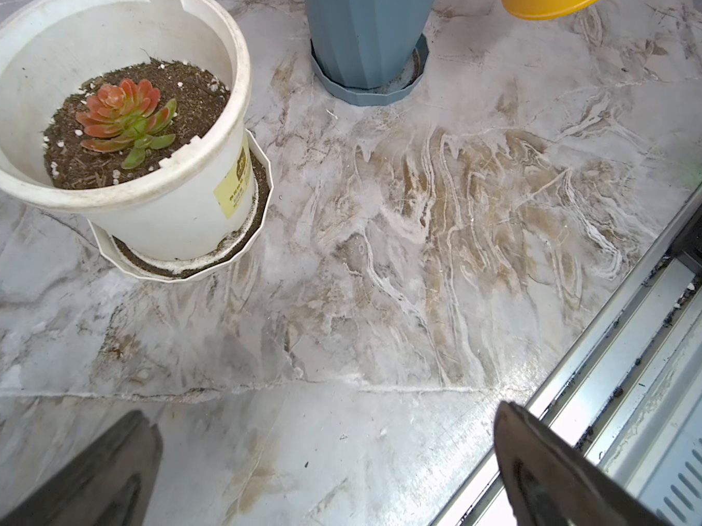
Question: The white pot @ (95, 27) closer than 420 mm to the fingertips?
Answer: yes

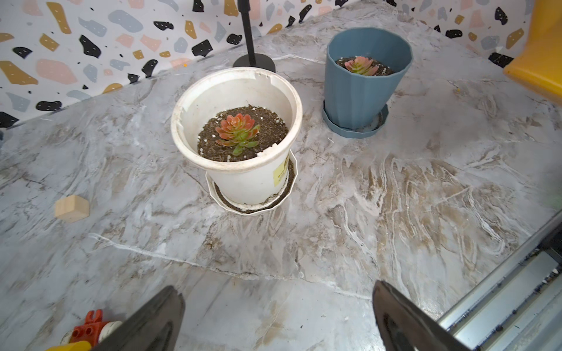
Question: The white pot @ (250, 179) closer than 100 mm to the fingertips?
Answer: no

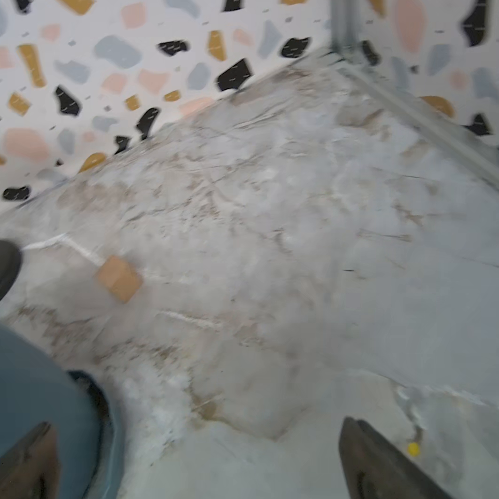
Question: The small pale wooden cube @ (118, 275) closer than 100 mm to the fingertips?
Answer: no

